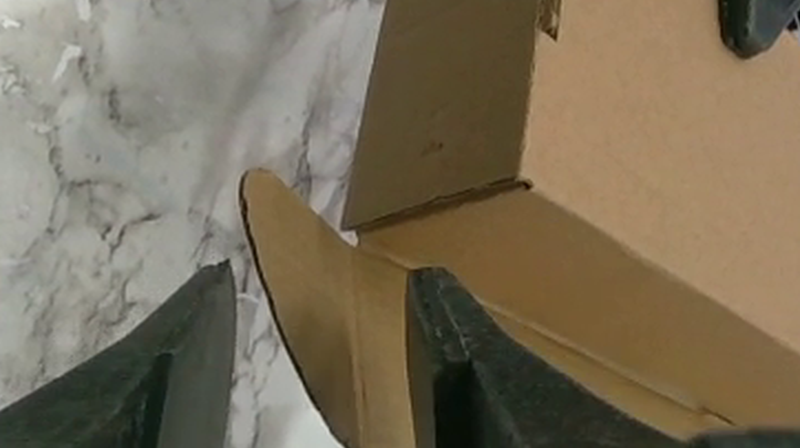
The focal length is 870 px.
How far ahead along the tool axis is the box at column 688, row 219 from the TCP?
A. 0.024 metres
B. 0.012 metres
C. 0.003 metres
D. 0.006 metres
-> A
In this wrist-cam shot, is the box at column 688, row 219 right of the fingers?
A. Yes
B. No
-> A
